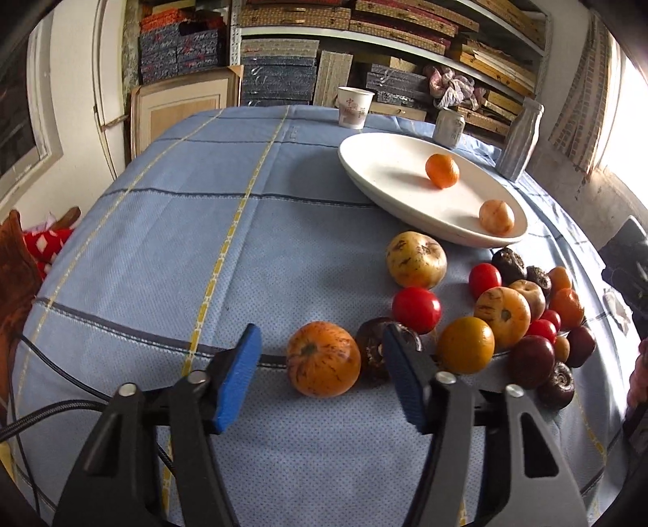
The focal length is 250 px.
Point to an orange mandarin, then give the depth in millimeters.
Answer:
(442, 170), 264 millimeters

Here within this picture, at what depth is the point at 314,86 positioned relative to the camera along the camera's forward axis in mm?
1060

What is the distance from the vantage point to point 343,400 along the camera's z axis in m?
0.123

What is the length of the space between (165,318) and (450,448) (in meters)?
0.168

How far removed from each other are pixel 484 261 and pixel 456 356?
138 mm

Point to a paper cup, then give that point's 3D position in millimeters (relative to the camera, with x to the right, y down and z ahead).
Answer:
[353, 106], at (65, -316, 412)

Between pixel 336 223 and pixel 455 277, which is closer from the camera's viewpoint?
pixel 455 277

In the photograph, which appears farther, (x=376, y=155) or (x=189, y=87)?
(x=189, y=87)

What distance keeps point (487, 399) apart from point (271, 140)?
409 millimetres

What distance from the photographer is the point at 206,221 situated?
209mm

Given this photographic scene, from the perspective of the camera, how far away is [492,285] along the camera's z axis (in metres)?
0.162

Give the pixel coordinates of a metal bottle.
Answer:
[520,137]

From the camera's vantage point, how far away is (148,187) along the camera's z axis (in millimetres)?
232

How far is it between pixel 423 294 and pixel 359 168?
0.189 m

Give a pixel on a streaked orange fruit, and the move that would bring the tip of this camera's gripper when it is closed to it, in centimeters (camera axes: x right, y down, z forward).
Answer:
[322,358], offset (0.1, 0.7, -2.1)

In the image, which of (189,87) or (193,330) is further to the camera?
(189,87)

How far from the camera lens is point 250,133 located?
37.8 centimetres

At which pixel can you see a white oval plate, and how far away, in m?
(388, 170), 0.300 m

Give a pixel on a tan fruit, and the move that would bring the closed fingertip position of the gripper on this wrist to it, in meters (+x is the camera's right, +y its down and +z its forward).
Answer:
[497,216], offset (0.191, -0.090, 0.086)

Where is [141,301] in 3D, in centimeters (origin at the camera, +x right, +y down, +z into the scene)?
(-12.8, 2.5, 14.4)

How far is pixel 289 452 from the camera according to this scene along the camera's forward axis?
3.94 inches

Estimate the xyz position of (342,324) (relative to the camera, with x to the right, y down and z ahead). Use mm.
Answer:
(14, 37, 157)

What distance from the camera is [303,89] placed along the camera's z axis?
3.481ft
